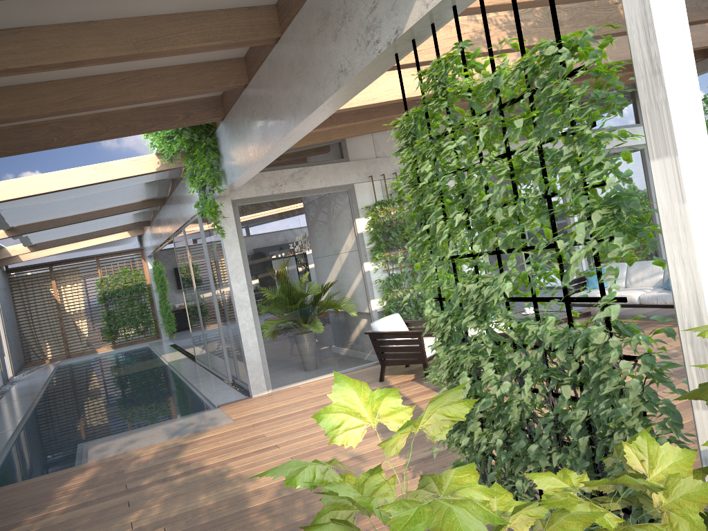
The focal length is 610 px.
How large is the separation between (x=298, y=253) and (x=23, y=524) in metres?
4.70

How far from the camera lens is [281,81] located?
193 inches

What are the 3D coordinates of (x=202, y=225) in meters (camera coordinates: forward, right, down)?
(9.63, -2.38, -0.64)

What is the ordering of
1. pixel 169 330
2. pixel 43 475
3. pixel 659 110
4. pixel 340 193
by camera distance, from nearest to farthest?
pixel 659 110 → pixel 43 475 → pixel 340 193 → pixel 169 330

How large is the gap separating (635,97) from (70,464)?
10.7m

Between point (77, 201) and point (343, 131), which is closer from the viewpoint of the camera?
point (343, 131)

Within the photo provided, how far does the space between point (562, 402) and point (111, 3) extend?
3.72 m

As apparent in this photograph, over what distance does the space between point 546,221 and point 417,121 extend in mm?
1054

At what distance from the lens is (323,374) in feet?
28.4

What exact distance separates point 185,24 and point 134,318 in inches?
678

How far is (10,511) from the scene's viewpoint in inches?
208

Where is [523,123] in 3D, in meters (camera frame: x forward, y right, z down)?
(2.42, 0.67, -0.56)

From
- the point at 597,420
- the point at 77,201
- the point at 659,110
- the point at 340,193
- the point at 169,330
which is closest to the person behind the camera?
the point at 659,110

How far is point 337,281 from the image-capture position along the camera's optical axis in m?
8.80

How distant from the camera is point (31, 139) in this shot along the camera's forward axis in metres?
6.13

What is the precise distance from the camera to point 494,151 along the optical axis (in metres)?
2.66

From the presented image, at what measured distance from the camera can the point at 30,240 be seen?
14.9 metres

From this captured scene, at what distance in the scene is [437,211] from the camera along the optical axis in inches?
121

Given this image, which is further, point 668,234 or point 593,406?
point 593,406

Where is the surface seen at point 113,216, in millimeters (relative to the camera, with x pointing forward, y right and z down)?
(13854, -5429, -1117)

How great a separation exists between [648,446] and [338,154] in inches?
310

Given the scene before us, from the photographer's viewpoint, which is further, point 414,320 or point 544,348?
point 414,320

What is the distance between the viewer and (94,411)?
980 cm
